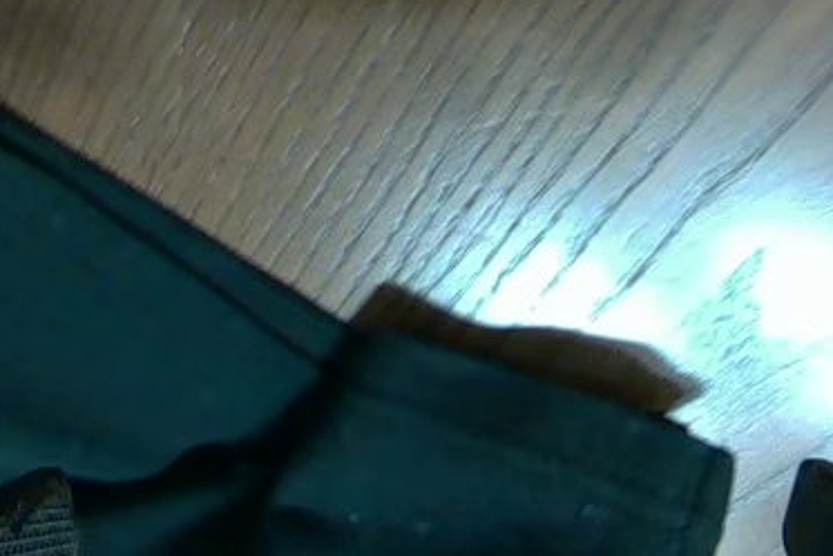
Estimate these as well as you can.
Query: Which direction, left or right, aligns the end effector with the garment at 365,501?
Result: left
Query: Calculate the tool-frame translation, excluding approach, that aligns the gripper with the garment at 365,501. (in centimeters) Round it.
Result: left: 1 / down: 5
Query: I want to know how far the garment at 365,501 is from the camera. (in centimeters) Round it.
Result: 17
